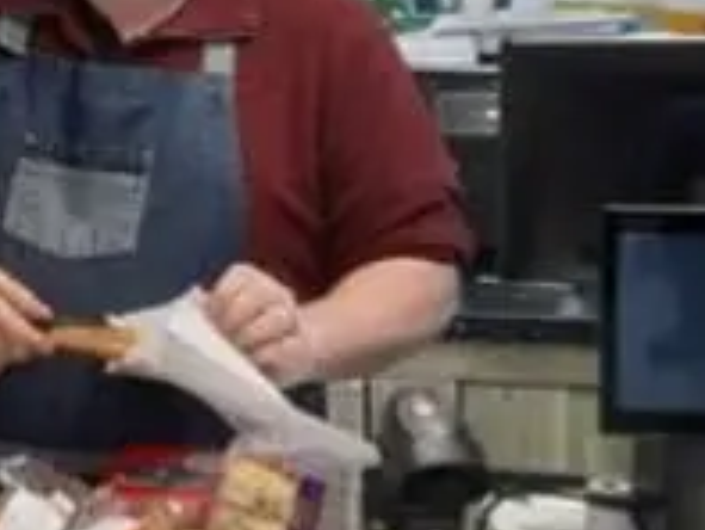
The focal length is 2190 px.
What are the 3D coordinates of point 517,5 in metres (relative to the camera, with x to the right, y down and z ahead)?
(0.32, -0.51, 4.34)

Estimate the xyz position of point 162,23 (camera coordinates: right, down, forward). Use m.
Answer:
(-0.18, -0.24, 2.14)

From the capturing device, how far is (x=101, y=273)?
2.07 metres

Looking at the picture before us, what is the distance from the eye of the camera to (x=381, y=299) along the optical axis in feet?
6.74

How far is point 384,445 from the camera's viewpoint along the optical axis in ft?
5.20

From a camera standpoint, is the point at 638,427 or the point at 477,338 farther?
the point at 477,338

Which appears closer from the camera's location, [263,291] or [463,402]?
[263,291]

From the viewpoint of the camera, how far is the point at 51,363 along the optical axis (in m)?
2.02

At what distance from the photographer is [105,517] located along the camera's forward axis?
1521 mm

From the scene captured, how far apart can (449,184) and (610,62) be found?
546 millimetres

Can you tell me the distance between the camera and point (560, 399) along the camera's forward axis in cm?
317

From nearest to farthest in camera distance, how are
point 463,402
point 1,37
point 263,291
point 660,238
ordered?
point 660,238 → point 263,291 → point 1,37 → point 463,402

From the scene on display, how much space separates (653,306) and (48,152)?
2.61 ft

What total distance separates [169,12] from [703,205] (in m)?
0.71

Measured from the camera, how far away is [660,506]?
154 centimetres

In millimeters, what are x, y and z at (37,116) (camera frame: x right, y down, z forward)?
(-304, -144, 2103)

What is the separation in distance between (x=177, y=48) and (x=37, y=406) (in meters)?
0.38

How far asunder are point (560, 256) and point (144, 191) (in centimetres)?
49

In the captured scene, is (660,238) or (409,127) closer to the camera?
(660,238)

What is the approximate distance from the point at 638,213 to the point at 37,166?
0.79 meters

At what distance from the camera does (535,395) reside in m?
3.18

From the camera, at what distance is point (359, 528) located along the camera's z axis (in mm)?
1588

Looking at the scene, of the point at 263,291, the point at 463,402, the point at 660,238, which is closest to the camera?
the point at 660,238
